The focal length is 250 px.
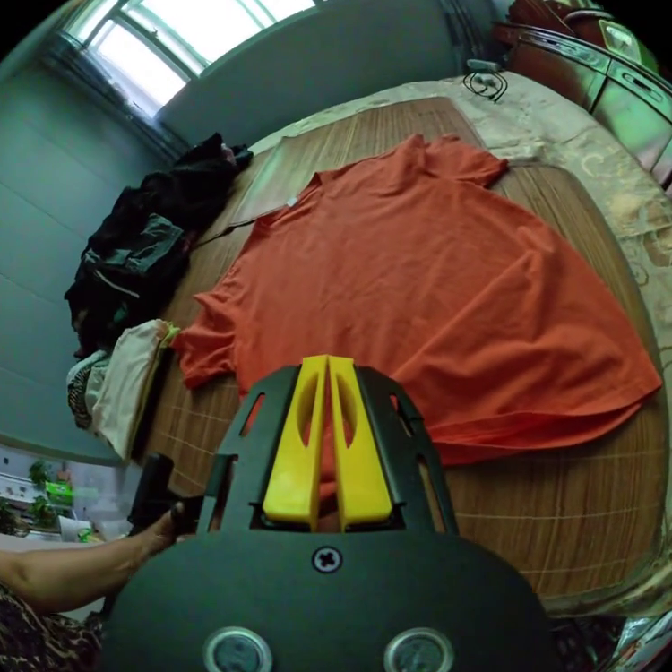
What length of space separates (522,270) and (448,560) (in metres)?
0.34

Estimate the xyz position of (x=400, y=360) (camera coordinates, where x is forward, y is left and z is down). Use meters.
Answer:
(0.293, -0.077, 0.028)

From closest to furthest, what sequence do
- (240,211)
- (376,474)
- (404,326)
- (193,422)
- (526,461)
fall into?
(376,474)
(526,461)
(404,326)
(193,422)
(240,211)

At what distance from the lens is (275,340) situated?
1.293 feet

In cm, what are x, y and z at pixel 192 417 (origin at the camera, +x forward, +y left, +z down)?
(40.7, 27.4, 14.9)

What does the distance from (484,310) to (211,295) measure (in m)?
0.52

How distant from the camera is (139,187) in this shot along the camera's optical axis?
67.8 centimetres

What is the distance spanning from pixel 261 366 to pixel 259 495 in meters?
0.34

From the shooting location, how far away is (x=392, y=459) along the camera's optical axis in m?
0.07

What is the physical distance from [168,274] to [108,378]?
0.35 meters

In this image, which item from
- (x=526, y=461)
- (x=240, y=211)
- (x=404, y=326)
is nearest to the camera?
(x=526, y=461)

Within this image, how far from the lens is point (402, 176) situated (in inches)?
16.86

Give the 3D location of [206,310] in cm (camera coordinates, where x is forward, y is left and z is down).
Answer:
(49.1, 27.5, -6.0)

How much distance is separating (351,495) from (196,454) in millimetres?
427

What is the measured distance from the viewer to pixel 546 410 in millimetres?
196

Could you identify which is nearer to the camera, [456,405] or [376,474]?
[376,474]

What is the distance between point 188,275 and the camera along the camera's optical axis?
0.67 meters

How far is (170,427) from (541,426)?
610 mm

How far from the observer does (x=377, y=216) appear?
1.386ft

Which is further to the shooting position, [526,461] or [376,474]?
[526,461]

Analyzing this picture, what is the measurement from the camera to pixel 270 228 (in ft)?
1.80

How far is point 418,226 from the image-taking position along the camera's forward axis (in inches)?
14.77

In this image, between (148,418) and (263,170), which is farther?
(263,170)
